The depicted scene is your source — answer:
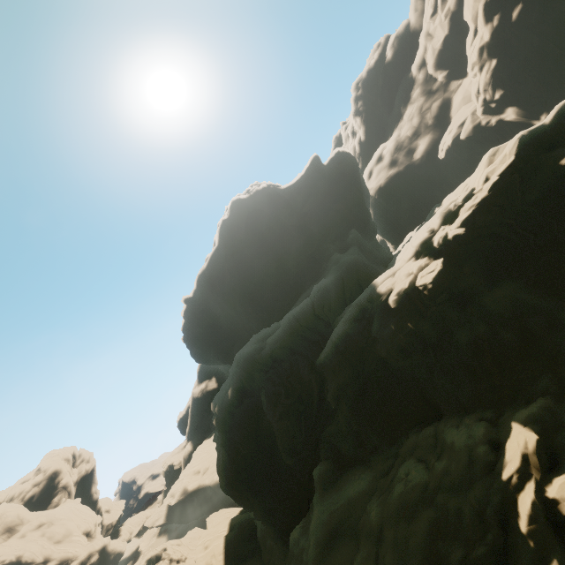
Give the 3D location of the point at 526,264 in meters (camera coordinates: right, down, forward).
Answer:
(16.05, -1.19, 18.58)

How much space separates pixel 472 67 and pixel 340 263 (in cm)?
4926

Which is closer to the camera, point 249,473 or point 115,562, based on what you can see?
point 249,473

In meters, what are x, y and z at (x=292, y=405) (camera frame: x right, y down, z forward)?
(0.94, 11.46, 26.28)

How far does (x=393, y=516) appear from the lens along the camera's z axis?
16453 millimetres

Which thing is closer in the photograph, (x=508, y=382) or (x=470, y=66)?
(x=508, y=382)

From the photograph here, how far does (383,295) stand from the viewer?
73.1 ft

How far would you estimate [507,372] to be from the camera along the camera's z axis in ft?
53.1

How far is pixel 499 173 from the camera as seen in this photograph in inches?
714

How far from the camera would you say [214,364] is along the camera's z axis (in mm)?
60781

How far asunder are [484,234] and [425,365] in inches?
383

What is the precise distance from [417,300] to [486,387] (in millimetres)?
6381

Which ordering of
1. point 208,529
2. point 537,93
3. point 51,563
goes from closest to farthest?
point 208,529 < point 537,93 < point 51,563

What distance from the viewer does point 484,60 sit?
49.8m

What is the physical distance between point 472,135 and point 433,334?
57.2m

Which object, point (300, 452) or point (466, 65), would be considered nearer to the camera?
point (300, 452)

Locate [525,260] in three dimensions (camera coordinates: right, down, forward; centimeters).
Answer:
(1606, -143, 1866)

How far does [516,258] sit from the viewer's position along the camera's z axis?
19.0m

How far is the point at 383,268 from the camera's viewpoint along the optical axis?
128ft

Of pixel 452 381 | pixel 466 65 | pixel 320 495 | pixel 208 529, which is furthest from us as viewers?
pixel 466 65

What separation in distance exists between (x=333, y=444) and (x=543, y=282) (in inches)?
799

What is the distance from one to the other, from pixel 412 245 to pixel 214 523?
50.8 m

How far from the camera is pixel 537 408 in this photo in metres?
13.4
